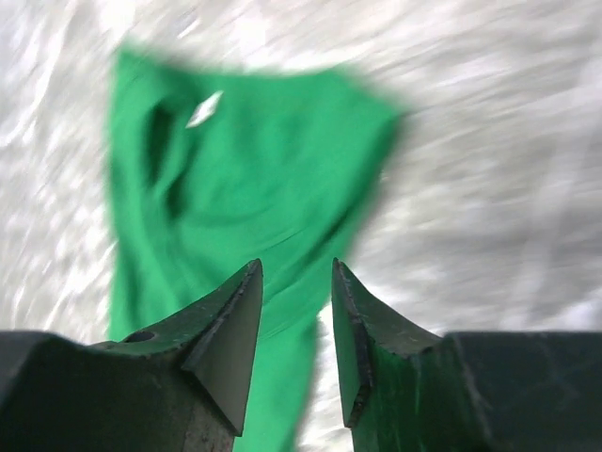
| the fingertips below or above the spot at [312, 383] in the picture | above |
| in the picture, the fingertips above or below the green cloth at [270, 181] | below |
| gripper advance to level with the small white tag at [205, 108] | 13.3 cm |
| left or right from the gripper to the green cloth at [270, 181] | left |
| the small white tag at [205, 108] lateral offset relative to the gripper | left 6.4 cm |
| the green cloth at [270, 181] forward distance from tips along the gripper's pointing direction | 9.1 cm |
